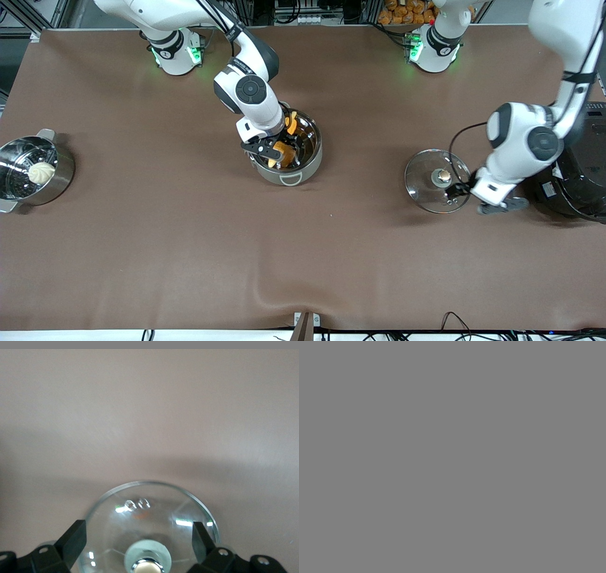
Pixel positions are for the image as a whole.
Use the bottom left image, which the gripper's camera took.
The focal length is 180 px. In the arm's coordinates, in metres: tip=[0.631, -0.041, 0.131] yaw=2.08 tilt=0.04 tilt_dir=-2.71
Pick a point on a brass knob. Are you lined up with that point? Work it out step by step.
Brass knob: pixel (148, 566)
Going straight down, the gripper lands at: (144, 496)
Gap right in the image ≈ 0.006 m
Gap up in the image ≈ -0.086 m
Image right, in the arm's axes = (cos(yaw), sin(yaw)) = (cos(2.08), sin(2.08)) = (-0.487, 0.873)
Image up, in the arm's axes = (-sin(yaw), cos(yaw)) = (-0.873, -0.487)
Move = gap right * image right + gap up * image up = 0.006 * (-0.487, 0.873) + (-0.086) * (-0.873, -0.487) = (0.072, 0.047) m
Target = tip + move = (0.631, -0.041) + (0.072, 0.047) = (0.703, 0.006) m
Distance to move = sqrt(0.072^2 + 0.047^2) = 0.086 m
Lined up (within 0.02 m)? 0.086 >= 0.02, so no
